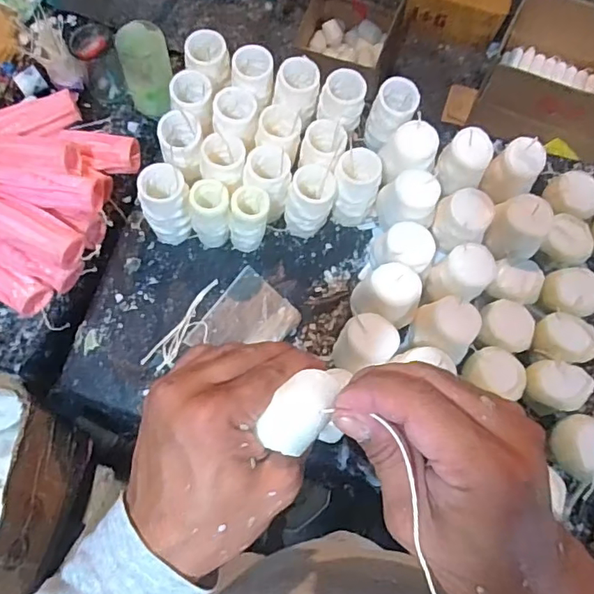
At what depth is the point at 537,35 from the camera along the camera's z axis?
129.2cm

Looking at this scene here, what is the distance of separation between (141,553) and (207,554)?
31 mm

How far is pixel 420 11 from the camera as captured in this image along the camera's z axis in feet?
5.546

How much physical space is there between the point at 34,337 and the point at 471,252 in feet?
1.935

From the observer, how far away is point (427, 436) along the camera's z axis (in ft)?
0.711

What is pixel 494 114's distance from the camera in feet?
4.166

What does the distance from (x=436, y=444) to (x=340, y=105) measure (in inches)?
24.63

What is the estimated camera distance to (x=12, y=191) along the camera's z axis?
2.250 feet

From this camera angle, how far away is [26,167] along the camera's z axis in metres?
0.686

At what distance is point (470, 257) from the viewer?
66.4cm

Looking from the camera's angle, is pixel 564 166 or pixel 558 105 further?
pixel 558 105

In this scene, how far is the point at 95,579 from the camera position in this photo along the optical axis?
249mm

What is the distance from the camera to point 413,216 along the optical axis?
0.705 m

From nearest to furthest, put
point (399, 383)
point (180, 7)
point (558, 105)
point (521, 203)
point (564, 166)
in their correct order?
point (399, 383), point (521, 203), point (564, 166), point (558, 105), point (180, 7)

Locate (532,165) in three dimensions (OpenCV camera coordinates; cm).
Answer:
(31.7, -17.7, 70.2)

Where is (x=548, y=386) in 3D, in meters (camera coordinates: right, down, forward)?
(0.315, 0.112, 0.653)

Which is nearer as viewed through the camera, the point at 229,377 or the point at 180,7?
the point at 229,377

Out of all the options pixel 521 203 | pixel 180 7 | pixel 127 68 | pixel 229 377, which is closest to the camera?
pixel 229 377

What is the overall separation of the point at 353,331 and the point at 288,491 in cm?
38.1

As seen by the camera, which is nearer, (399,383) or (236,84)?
(399,383)

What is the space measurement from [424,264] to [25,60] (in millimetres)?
713

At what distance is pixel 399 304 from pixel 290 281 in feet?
0.580

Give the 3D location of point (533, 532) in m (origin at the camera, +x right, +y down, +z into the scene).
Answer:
(0.099, 0.099, 0.217)
